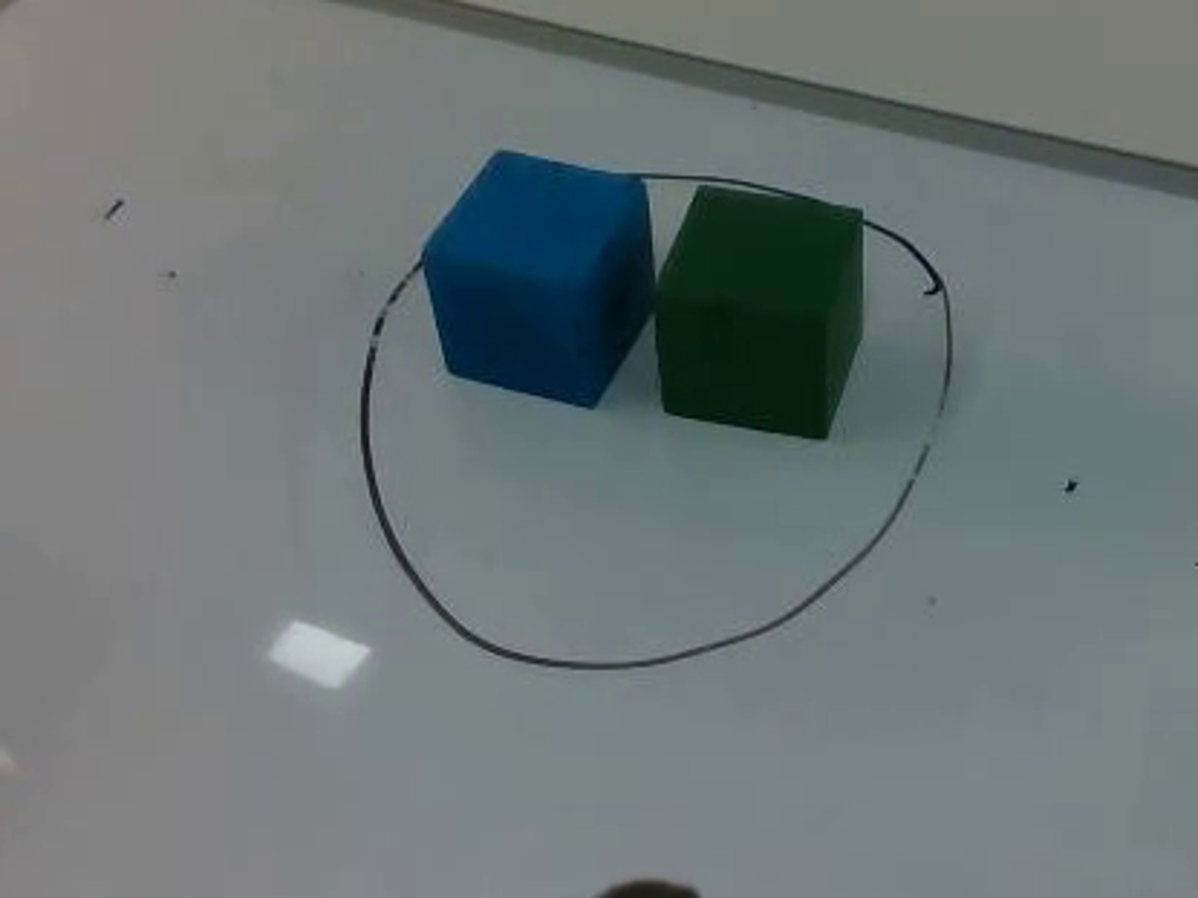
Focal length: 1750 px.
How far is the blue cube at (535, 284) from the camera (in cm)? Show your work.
Actual span: about 6.6 cm
Edge pixels: (512, 387), (563, 164)
Span in the image = sqrt((563 - 512)^2 + (387 - 164)^2) = 229 px
Distance from the camera = focal length * actual span / span in the image = 1750 * 6.6 / 229 = 50.4 cm
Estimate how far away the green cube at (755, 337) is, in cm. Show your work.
Actual span: about 6.5 cm
Edge pixels: (742, 424), (777, 199)
Span in the image = sqrt((777 - 742)^2 + (424 - 199)^2) = 228 px
Distance from the camera = focal length * actual span / span in the image = 1750 * 6.5 / 228 = 49.9 cm
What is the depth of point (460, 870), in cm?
42.1
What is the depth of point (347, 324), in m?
0.549
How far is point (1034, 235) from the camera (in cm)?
56.9
